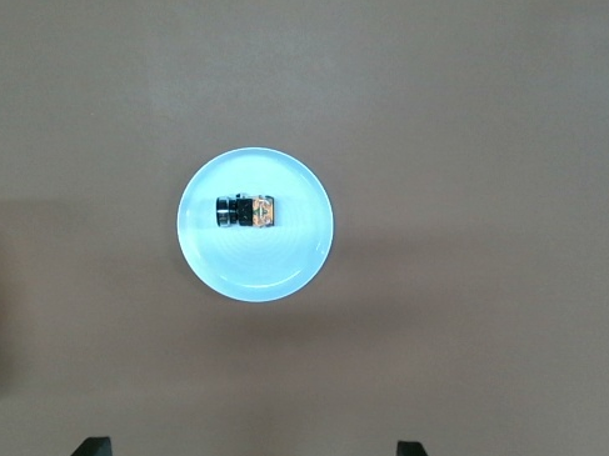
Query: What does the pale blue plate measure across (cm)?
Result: Approximately 18.6 centimeters
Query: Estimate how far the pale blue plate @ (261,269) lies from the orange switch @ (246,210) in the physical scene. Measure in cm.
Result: Approximately 8.2 centimeters
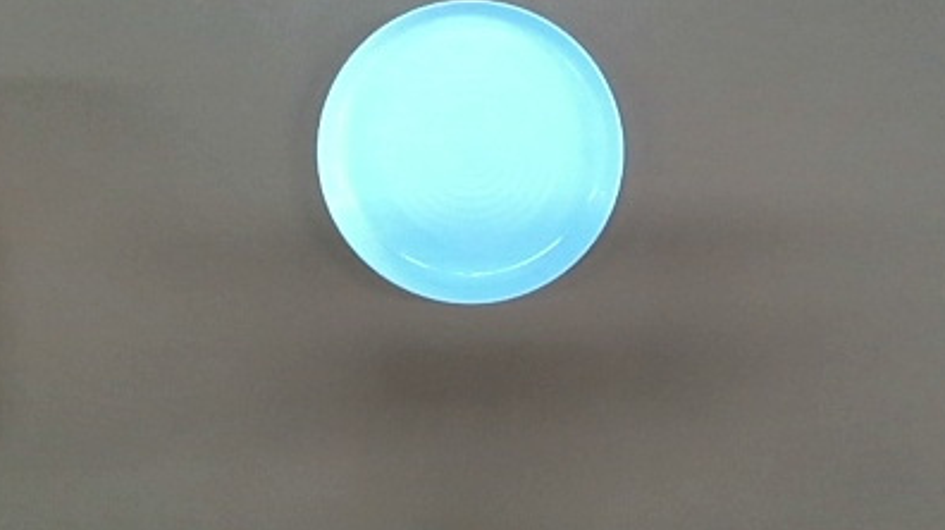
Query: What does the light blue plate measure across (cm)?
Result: Approximately 18.5 centimeters
